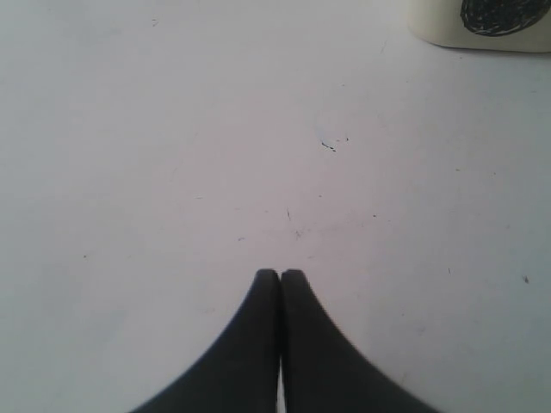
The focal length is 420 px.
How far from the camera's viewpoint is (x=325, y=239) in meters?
0.26

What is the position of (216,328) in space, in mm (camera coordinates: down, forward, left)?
(74, 223, 30)

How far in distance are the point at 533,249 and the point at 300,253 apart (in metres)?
0.14

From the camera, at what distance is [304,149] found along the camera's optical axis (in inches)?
12.30

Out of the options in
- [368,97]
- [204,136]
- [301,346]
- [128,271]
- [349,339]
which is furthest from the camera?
[368,97]

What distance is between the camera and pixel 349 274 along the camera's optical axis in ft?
0.79

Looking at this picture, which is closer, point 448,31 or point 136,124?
point 136,124

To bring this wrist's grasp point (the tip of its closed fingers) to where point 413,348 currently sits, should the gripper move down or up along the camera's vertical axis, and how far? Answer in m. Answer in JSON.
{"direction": "down", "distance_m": 0.049}

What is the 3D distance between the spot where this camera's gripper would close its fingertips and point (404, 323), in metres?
0.13

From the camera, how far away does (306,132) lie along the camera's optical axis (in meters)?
0.32

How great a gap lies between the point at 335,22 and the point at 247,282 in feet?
1.00

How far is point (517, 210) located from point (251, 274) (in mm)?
171

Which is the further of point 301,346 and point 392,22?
point 392,22

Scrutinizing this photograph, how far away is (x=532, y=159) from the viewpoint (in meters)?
0.30

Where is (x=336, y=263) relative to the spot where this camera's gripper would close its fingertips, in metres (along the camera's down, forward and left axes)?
(0.013, 0.127, -0.035)

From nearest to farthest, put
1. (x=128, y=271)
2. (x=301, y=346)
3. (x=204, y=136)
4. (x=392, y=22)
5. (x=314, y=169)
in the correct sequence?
(x=301, y=346) < (x=128, y=271) < (x=314, y=169) < (x=204, y=136) < (x=392, y=22)

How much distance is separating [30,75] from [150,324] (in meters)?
0.29

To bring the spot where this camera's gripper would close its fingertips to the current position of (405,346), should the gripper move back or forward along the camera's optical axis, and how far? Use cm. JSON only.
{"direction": "forward", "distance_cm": 9.4}

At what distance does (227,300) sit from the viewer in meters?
0.23

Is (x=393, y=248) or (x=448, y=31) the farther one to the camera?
(x=448, y=31)

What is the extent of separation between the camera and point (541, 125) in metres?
0.32

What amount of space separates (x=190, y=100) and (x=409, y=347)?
0.829ft

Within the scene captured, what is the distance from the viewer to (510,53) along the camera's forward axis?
0.38 metres

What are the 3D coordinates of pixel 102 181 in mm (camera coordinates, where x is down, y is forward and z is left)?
(-4, 299, 120)

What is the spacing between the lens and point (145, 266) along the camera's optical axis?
251 millimetres

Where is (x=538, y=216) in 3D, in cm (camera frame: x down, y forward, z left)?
(1.8, 26.5, -16.4)
